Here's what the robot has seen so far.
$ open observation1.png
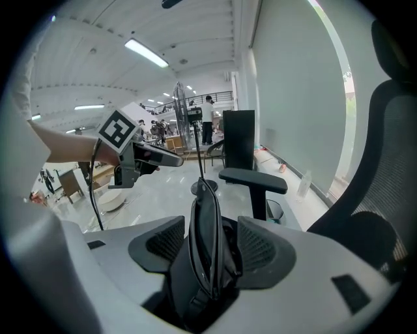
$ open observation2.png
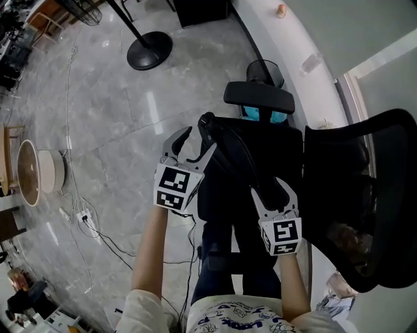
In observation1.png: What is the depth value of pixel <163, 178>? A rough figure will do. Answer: 2.1 m
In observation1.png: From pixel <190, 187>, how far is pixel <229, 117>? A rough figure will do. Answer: 1.3 m
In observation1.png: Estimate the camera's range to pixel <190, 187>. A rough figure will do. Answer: 1.7 m
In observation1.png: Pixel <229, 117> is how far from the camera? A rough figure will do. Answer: 1.2 m
